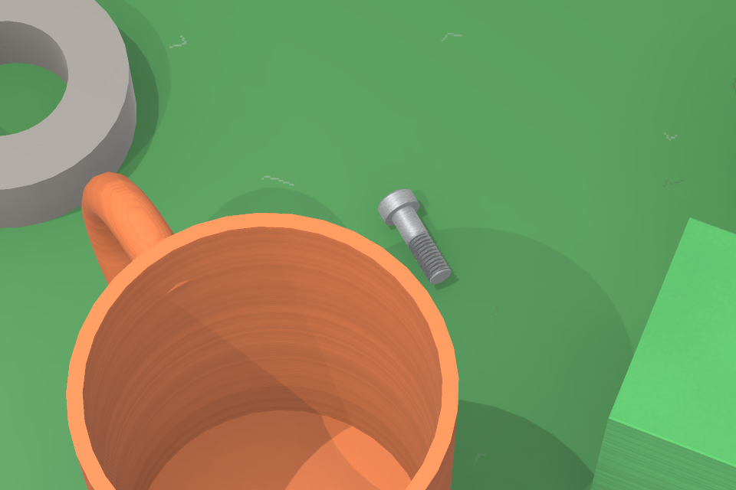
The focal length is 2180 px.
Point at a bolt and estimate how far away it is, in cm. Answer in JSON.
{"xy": [414, 233], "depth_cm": 51.0}
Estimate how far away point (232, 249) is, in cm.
42.1
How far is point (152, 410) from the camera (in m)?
0.460
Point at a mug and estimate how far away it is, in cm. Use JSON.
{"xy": [255, 357], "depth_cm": 46.6}
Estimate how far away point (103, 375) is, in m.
0.418
